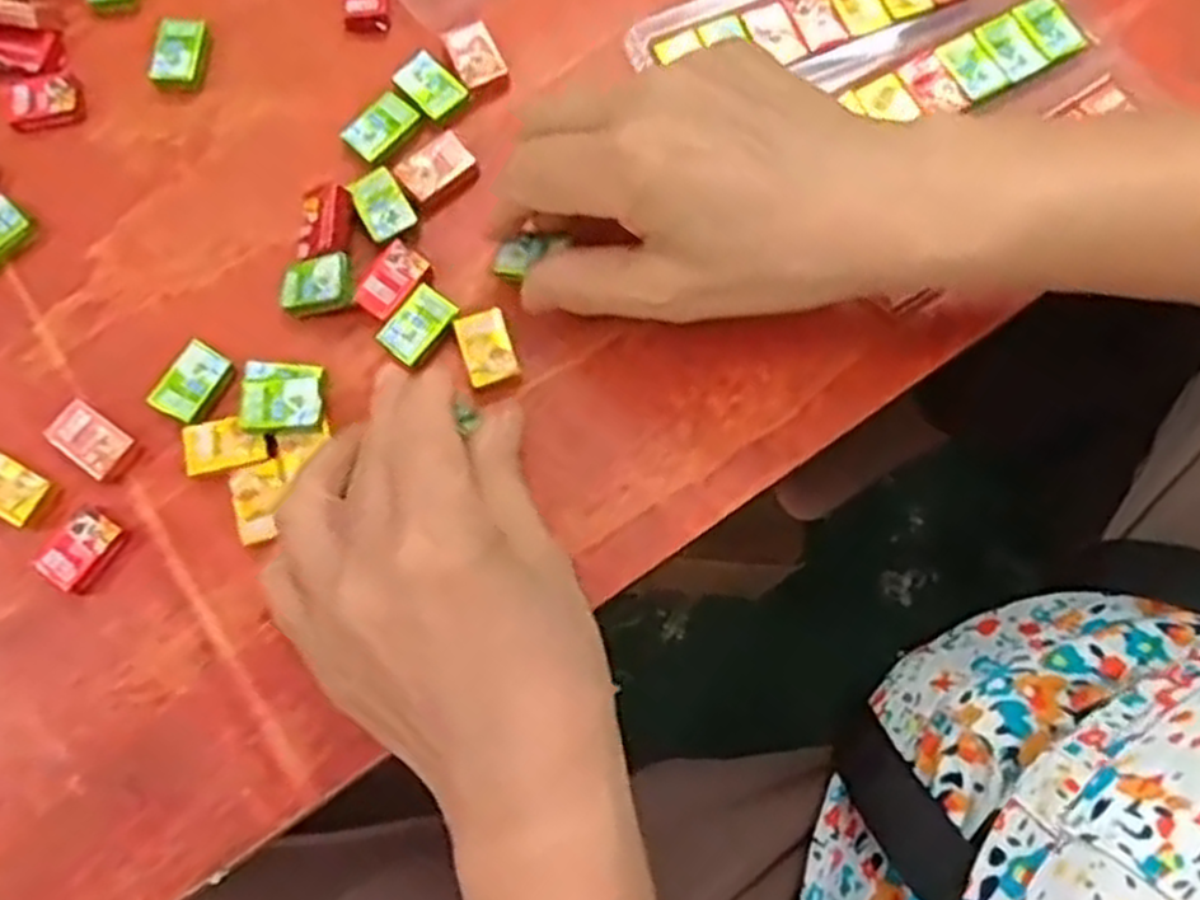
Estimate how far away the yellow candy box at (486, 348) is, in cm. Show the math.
Edge pixels: (474, 312), (497, 384)
Real size ≈ 2.5 cm
Size in pixels = √((497 − 474)² + (384 − 312)²) = 76 px
Focal length ≈ 990 px
Distance = focal length × real size ÷ size in pixels = 990 × 2.5 ÷ 76 = 32.6 cm
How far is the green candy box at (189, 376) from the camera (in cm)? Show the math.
Edge pixels: (217, 350), (168, 417)
Real size ≈ 2.7 cm
Size in pixels = √((217 − 168)² + (417 − 350)²) = 83 px
Distance = focal length × real size ÷ size in pixels = 990 × 2.7 ÷ 83 = 32.2 cm
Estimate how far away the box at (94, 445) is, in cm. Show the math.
Edge pixels: (57, 415), (119, 464)
Real size ≈ 2.6 cm
Size in pixels = √((119 − 57)² + (464 − 415)²) = 79 px
Distance = focal length × real size ÷ size in pixels = 990 × 2.6 ÷ 79 = 32.6 cm
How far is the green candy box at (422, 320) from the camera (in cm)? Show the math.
Edge pixels: (444, 295), (391, 355)
Real size ≈ 2.7 cm
Size in pixels = √((444 − 391)² + (355 − 295)²) = 80 px
Distance = focal length × real size ÷ size in pixels = 990 × 2.7 ÷ 80 = 33.4 cm
